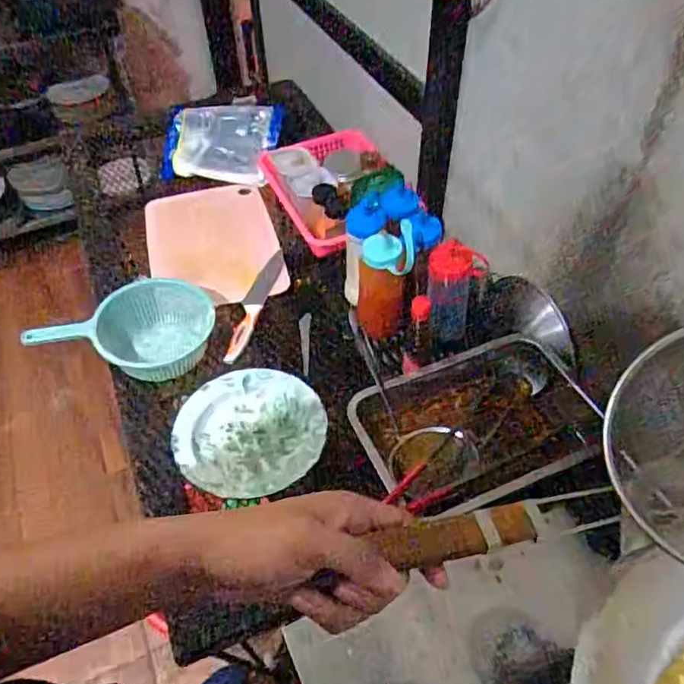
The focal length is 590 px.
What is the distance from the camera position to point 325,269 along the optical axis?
1.00 meters

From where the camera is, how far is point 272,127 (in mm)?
1283

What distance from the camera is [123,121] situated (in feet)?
4.23

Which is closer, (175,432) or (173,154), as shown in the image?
(175,432)

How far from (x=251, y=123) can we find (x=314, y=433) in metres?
0.74

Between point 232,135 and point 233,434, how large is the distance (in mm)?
707

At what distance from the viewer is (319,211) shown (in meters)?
1.05

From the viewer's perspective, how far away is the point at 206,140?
4.110 feet

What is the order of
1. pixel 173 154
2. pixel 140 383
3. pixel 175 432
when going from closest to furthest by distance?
pixel 175 432 → pixel 140 383 → pixel 173 154

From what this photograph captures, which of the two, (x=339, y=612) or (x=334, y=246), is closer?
(x=339, y=612)

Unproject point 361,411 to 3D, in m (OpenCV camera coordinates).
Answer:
(0.028, 0.099, 0.830)

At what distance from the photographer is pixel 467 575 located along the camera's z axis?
715 mm

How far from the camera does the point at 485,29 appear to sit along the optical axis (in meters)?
0.79

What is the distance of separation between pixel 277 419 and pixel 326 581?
0.52m

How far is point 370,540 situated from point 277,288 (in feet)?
2.33

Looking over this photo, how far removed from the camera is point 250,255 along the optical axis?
53.44 inches

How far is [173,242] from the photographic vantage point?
1.33m

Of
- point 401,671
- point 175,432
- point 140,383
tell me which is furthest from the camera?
point 140,383

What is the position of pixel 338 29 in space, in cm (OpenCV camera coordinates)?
(-0.8, -66.4, 124.4)

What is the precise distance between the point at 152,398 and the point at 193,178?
559mm

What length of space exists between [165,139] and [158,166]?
0.12m

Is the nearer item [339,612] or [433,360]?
[339,612]

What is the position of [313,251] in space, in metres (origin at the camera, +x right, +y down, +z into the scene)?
(-0.049, -0.156, 1.015)
